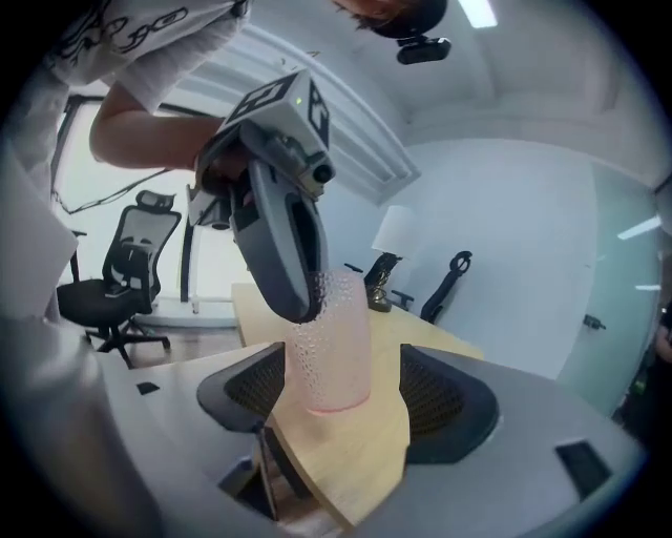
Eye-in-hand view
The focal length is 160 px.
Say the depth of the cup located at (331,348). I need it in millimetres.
Close to 112 mm.
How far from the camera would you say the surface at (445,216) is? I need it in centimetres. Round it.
Its depth is about 135 cm.
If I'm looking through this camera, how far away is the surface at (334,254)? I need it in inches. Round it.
70 in, roughly.
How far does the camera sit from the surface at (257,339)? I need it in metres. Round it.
It's roughly 0.24 m from the lens.
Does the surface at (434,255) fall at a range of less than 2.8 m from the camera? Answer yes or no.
Yes.
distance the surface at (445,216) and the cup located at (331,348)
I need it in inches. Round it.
About 68 in.
